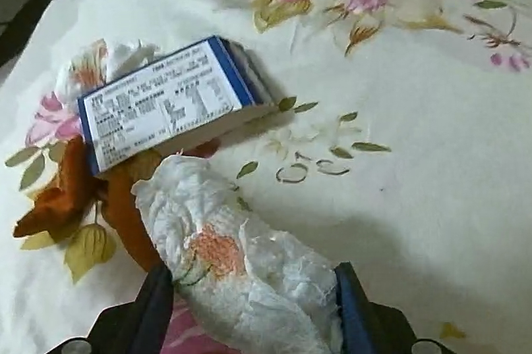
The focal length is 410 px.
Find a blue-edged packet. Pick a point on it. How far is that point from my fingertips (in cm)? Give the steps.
Where the fingertips would meet: at (258, 285), depth ~ 12.9 cm
Blue-edged packet: at (169, 103), depth ~ 20.9 cm
Forward = object depth - fingertip depth = 20.9 - 12.9 = 8.0 cm
Right of the fingertips ~ -4.6 cm
Down from the fingertips ~ -7.3 cm
Straight-line distance = sqrt(forward**2 + right**2 + down**2) = sqrt(8.0**2 + (-4.6)**2 + (-7.3)**2) = 11.8 cm
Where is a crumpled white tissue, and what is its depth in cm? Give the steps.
Pixel: (247, 270)
Opposite edges: (209, 333), (291, 234)
Size in the image = sqrt((291 - 209)**2 + (333 - 234)**2) = 129 px
Physical size ~ 3.5 cm
Depth = focal length * physical size / size in the image = 410 * 3.5 / 129 = 11.1 cm
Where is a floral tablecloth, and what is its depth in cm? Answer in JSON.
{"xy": [451, 152], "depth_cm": 18.2}
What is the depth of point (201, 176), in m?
0.117
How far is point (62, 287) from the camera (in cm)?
18.1
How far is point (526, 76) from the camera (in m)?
0.199
